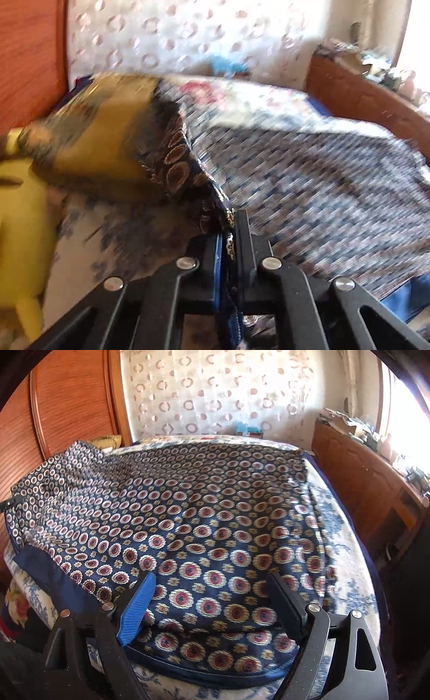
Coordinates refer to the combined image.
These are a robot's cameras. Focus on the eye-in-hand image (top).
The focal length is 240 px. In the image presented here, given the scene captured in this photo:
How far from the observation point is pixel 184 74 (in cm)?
198.1

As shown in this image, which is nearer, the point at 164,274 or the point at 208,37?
the point at 164,274

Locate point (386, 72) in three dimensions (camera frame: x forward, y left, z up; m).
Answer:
(1.430, -1.421, 0.820)

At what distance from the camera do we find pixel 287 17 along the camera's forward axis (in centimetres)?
171.2

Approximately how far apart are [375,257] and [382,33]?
7.452 ft

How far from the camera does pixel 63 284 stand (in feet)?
0.50

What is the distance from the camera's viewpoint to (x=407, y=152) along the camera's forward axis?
382mm

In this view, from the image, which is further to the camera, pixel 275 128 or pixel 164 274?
pixel 275 128

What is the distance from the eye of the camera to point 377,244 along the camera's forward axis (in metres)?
0.22

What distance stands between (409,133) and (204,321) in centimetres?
159.1

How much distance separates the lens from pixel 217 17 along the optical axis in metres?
1.69

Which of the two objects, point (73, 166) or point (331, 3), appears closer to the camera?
point (73, 166)

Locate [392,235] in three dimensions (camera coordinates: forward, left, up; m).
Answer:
(0.234, -0.226, -0.085)

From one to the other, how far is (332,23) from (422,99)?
1262mm

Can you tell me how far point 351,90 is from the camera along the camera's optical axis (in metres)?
1.58

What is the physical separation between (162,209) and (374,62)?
6.443 feet

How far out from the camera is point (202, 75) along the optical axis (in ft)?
6.61
